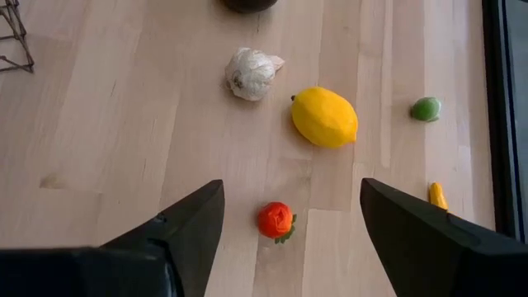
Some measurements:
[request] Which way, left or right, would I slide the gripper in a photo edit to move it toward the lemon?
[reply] right
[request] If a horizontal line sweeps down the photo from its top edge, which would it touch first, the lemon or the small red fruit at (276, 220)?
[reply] the lemon
